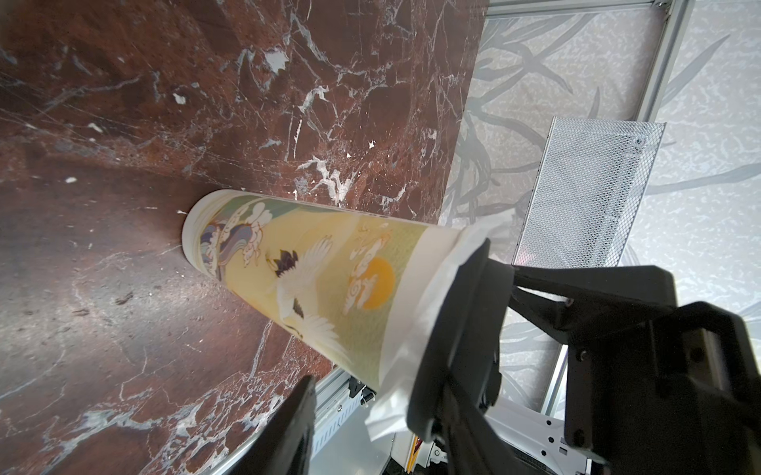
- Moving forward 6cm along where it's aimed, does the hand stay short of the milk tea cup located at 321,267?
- no
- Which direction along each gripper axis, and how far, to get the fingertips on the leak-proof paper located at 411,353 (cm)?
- 1.0cm right, then 1.9cm up, then 0.3cm back
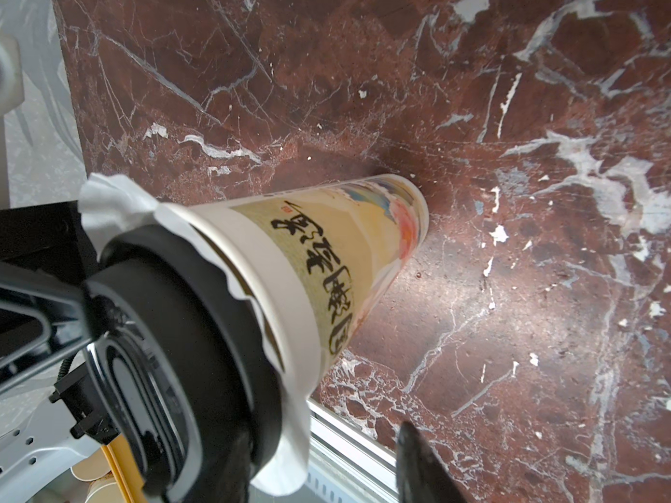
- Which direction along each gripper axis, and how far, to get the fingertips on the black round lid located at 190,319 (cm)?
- 3.6cm left, then 3.3cm up, then 0.8cm forward
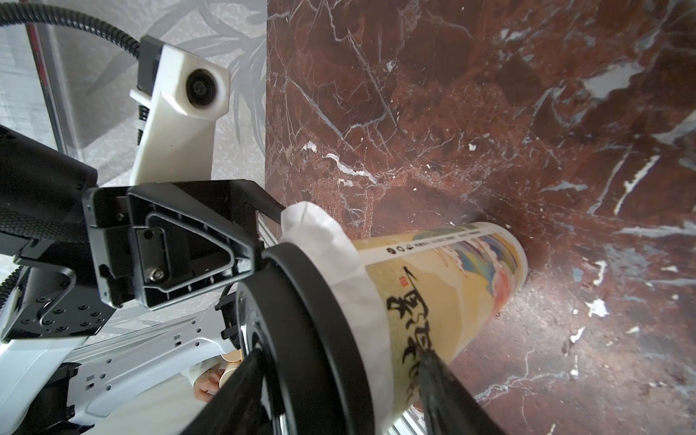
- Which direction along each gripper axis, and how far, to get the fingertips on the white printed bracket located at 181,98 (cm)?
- 9.2cm left, then 8.3cm up, then 9.0cm forward
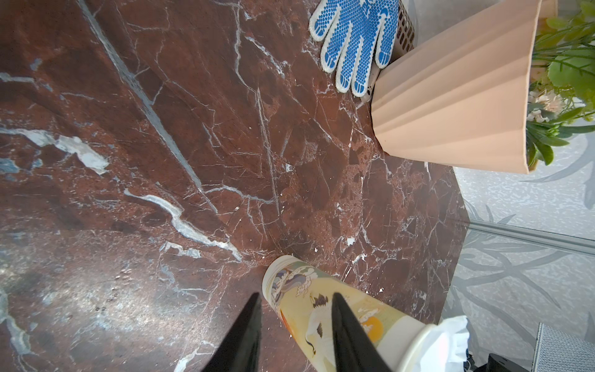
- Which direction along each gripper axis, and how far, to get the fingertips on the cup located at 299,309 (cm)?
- 0.4cm right, then 9.5cm down, then 6.1cm forward
